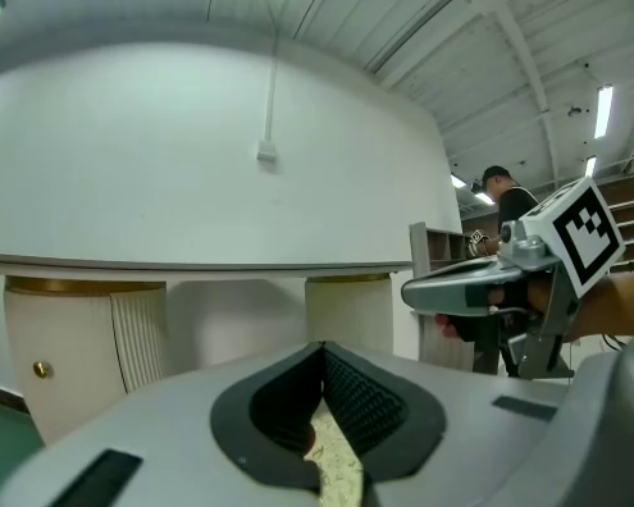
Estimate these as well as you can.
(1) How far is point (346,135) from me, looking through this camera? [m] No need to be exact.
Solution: 1.14 m
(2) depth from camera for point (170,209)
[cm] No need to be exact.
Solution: 69 cm
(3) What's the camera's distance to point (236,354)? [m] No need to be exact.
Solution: 0.76 m
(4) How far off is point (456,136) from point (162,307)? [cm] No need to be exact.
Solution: 359 cm
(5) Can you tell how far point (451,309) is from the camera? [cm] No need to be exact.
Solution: 13 cm
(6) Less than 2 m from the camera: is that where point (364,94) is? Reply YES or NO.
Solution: YES
